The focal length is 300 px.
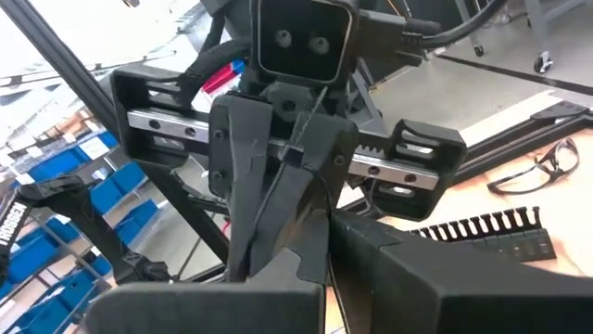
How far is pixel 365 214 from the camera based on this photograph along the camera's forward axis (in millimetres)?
618

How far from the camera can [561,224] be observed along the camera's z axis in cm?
39.3

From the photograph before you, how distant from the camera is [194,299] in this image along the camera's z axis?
0.04 metres

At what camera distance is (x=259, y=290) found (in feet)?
0.12

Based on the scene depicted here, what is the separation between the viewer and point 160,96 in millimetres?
164

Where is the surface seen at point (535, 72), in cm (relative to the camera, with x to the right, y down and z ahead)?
(193.2, -78.2, 242.1)

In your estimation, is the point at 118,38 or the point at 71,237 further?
the point at 118,38

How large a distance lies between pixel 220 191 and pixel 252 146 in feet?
0.14

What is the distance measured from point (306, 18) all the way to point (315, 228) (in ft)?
0.34

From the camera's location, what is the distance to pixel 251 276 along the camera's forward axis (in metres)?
0.10

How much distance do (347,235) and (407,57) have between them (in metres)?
0.11

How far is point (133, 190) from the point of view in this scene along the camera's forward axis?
4033 millimetres

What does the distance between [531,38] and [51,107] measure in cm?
547.7

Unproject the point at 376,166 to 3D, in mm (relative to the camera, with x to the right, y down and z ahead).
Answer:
(42, -1, 162)

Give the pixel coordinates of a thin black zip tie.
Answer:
(294,154)

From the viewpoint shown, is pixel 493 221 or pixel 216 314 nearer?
pixel 216 314

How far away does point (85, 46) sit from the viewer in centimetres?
382.5
